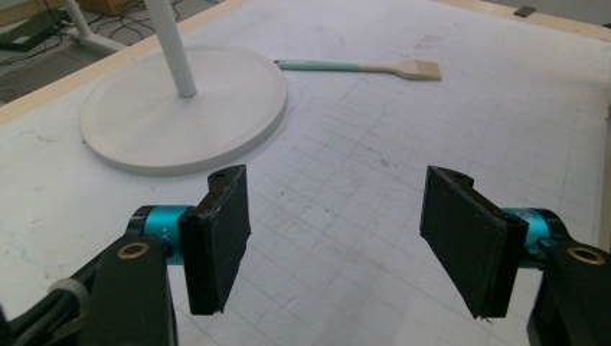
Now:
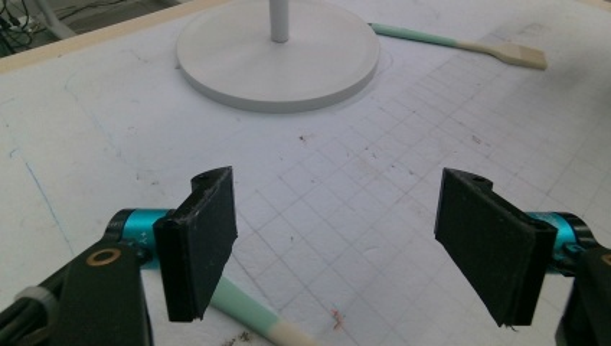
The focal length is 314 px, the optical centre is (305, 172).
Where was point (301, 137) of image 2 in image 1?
hidden
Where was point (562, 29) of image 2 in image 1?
[452, 37]
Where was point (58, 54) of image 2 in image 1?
out of view
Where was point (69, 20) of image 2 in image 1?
out of view
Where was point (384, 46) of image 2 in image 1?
[292, 82]
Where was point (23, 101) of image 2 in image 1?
out of view
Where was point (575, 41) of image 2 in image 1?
[463, 47]
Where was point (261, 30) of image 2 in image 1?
[168, 88]
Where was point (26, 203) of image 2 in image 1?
out of view
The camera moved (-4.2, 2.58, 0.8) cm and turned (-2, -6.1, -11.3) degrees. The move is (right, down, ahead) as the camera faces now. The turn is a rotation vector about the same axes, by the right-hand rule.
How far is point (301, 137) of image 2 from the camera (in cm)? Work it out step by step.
In image 1: hidden, so can't triangulate
Estimated depth ≈ 25.2 cm
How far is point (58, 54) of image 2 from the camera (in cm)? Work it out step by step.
In image 1: out of view, so can't triangulate
Estimated depth ≈ 31.4 cm
